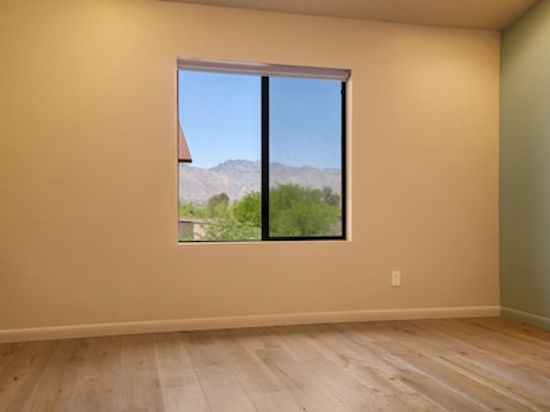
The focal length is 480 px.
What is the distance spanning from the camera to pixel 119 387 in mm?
2215

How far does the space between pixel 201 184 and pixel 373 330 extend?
1.67 metres

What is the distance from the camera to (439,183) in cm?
394

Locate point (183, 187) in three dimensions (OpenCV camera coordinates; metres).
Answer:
(-0.69, -0.14, 3.62)

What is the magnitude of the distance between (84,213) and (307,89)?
1.93 metres

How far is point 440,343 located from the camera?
10.2 feet

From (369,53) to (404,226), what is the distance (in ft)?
4.54

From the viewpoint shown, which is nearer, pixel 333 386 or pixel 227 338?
pixel 333 386

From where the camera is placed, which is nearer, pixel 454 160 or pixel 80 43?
pixel 80 43

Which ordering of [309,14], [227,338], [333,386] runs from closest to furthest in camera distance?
[333,386] → [227,338] → [309,14]

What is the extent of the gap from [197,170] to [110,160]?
66cm

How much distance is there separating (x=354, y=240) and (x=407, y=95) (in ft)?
4.06

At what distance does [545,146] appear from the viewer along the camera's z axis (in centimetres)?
359

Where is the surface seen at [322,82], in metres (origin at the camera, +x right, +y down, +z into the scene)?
(0.37, -0.98, 3.89)

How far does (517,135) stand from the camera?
12.7 feet

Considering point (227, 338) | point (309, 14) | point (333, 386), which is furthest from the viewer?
point (309, 14)

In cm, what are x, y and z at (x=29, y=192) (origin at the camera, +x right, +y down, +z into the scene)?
(-161, -8, 313)

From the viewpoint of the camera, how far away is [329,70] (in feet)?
12.5

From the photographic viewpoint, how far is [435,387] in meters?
2.25

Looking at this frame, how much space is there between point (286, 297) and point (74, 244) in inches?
60.7

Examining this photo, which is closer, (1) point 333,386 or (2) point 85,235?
(1) point 333,386

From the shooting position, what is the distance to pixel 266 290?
3.56 meters

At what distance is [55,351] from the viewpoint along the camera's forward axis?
2.83 meters
